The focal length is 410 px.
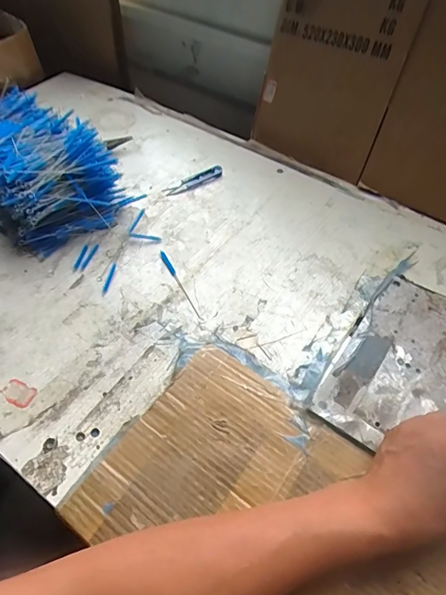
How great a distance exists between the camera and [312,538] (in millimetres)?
313

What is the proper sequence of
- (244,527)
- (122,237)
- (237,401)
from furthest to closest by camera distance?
(122,237) > (237,401) > (244,527)

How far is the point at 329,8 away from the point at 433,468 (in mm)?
641

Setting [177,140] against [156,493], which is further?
[177,140]

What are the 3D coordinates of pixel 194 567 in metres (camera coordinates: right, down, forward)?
(-0.020, 0.192, 0.290)

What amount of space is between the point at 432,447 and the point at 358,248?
1.050 feet

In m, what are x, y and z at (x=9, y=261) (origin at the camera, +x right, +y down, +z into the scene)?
(-0.290, -0.049, 0.555)

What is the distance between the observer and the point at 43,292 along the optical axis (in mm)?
521

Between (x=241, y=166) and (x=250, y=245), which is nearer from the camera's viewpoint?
(x=250, y=245)

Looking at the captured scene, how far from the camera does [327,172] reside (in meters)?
0.699

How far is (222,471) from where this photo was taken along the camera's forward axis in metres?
0.391

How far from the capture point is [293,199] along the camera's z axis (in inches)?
25.51

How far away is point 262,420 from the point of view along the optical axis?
42.1 cm

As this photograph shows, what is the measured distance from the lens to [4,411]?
42.8 cm

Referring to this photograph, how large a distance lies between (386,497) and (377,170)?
0.497 metres

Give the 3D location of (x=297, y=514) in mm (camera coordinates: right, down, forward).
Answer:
(60, 174, 329)

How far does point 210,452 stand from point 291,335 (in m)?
0.167

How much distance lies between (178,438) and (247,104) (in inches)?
31.47

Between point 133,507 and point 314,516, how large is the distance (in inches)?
6.36

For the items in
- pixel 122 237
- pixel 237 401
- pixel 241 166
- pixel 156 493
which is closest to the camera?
pixel 156 493

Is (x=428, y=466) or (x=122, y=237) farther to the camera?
(x=122, y=237)

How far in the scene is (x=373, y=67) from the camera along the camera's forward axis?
23.56 inches

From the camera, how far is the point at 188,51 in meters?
0.864
